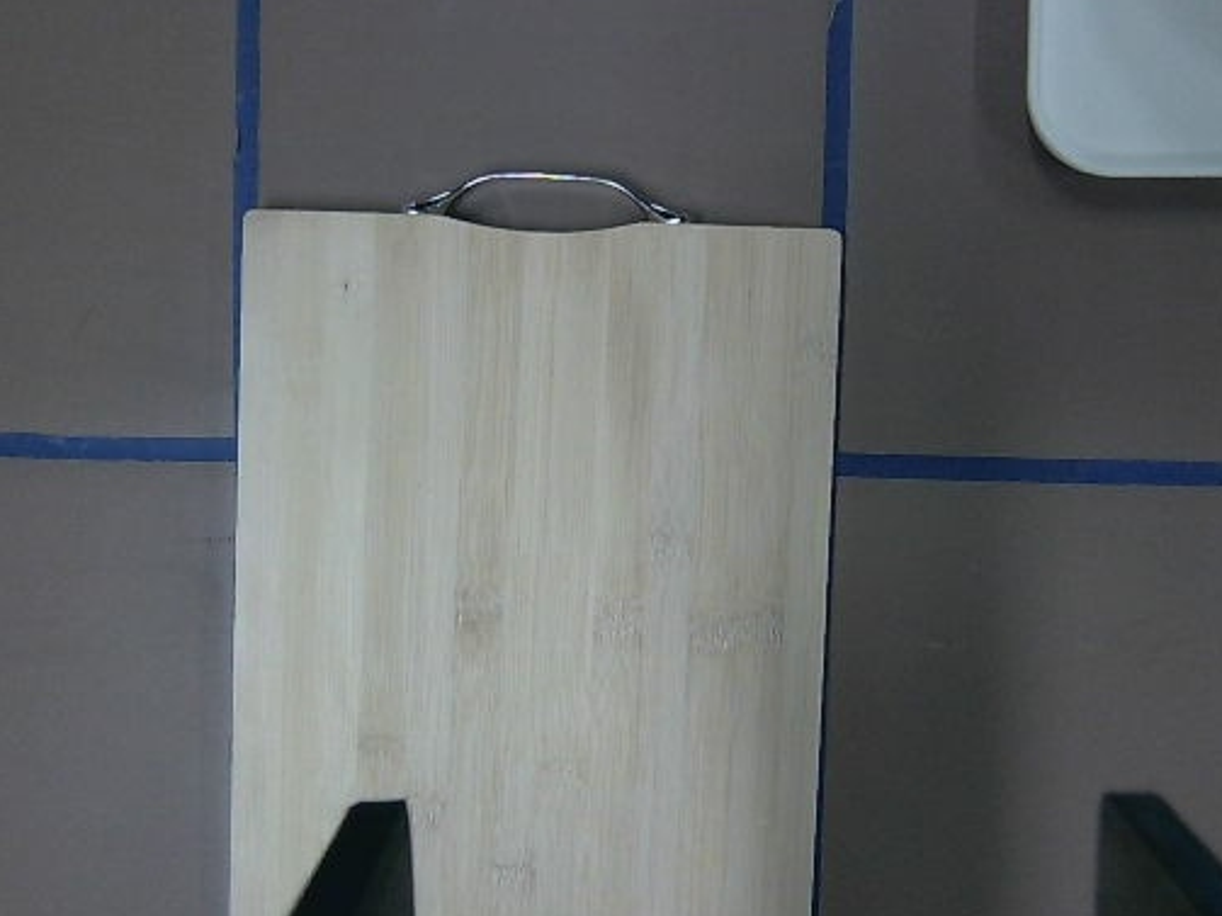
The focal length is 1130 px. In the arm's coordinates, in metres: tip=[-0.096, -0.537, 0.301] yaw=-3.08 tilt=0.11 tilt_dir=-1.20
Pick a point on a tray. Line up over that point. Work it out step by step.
Tray: pixel (1177, 66)
Where the gripper would land: (719, 556)
Gap right in the image: about 0.186 m
Gap up in the image: about 0.191 m
Image right, in the arm's axes = (cos(yaw), sin(yaw)) = (cos(-3.08), sin(-3.08)) = (-0.998, -0.062)
Image up, in the arm's axes = (-sin(yaw), cos(yaw)) = (0.062, -0.998)
Move = gap right * image right + gap up * image up = 0.186 * (-0.998, -0.062) + 0.191 * (0.062, -0.998) = (-0.174, -0.202) m
New position = tip + move = (-0.096, -0.537) + (-0.174, -0.202) = (-0.270, -0.739) m
Distance to move = sqrt((-0.174)^2 + (-0.202)^2) = 0.267 m
Lined up before moving (within 0.02 m)? 0.267 >= 0.02, so no
